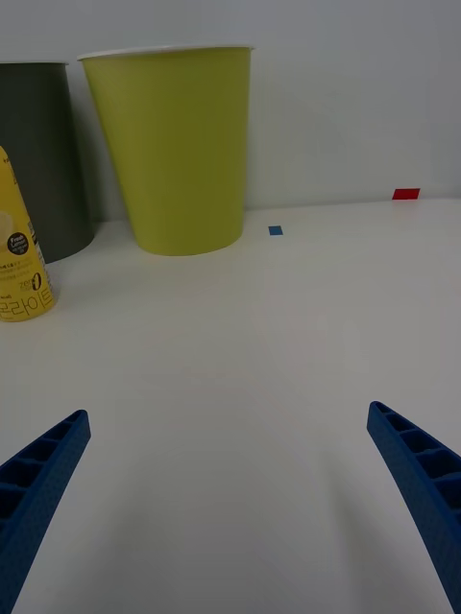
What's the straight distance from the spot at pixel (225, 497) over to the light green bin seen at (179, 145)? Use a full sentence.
Taking depth into account, the spot at pixel (225, 497) and the light green bin seen at (179, 145) are 356 mm apart.
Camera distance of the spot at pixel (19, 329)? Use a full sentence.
The spot at pixel (19, 329) lies at roughly 370 mm from the camera.
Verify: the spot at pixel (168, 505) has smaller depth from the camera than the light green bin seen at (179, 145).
yes
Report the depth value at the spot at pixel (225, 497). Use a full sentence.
From the lens, the spot at pixel (225, 497) is about 212 mm away.
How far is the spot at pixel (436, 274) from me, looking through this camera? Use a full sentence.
From the viewpoint of this photo, the spot at pixel (436, 274) is 414 mm away.
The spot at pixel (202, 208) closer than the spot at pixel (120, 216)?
yes
